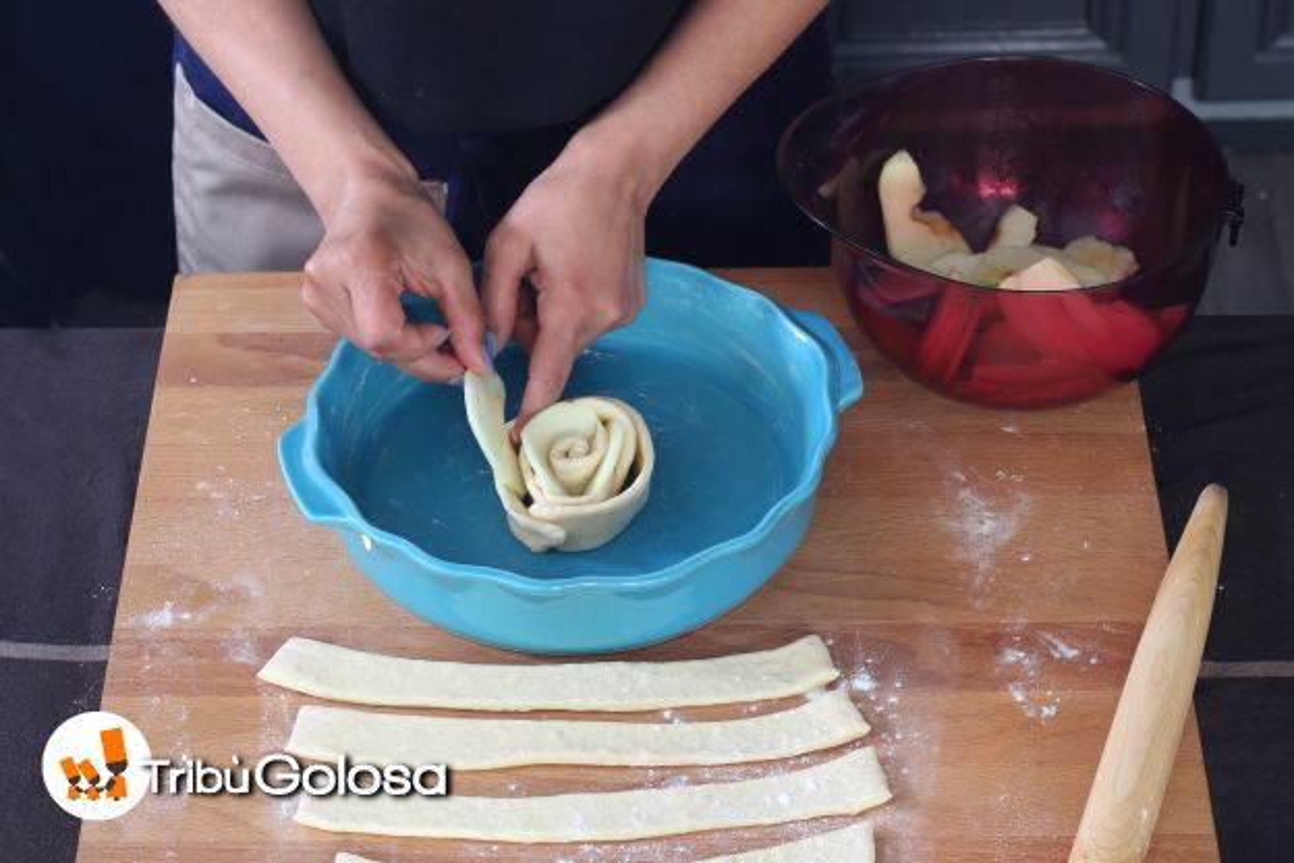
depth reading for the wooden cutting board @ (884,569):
1.29 m
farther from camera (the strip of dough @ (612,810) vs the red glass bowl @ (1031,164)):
The red glass bowl
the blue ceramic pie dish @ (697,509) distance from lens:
1.29 m
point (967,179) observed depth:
1.43 m
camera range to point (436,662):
1.25 m
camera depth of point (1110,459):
1.34 m
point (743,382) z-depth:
1.35 m
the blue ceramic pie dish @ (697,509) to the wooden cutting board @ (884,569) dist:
0.10 m
